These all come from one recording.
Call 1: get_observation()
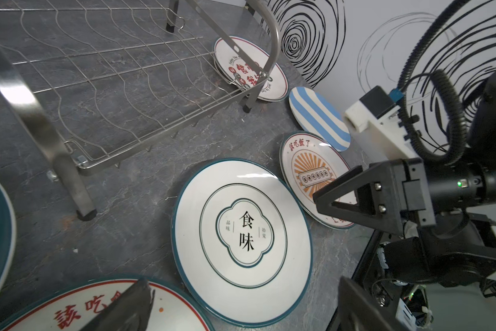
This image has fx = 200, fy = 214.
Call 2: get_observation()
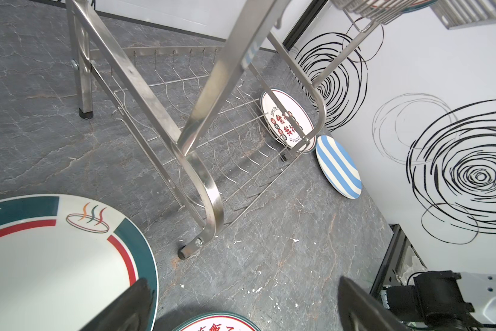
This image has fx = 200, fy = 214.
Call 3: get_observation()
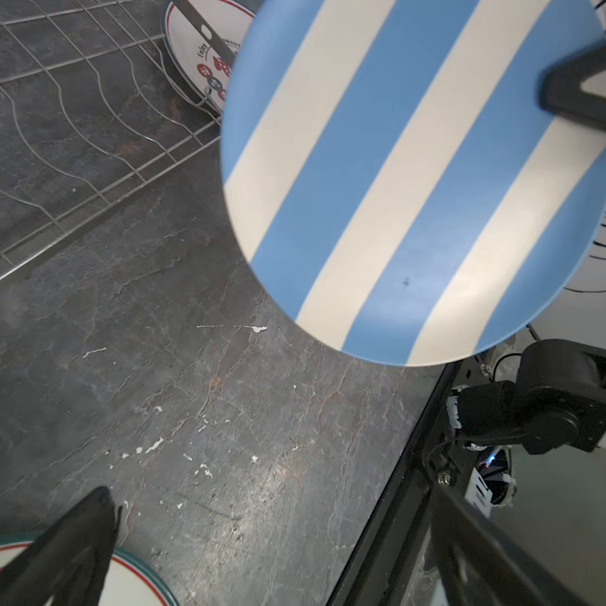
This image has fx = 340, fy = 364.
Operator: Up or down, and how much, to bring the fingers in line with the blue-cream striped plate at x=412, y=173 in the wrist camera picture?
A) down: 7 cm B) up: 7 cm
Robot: B
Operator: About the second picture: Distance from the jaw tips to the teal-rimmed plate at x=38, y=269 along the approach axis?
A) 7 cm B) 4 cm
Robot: A
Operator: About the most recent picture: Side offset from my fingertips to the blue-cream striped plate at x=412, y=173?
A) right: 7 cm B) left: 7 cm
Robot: A
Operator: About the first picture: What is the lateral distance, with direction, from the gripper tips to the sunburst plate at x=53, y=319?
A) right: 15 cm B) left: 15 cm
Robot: B
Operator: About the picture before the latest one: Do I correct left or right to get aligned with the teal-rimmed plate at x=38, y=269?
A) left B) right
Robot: A
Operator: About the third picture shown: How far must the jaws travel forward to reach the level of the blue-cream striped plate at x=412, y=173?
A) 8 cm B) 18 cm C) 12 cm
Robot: C
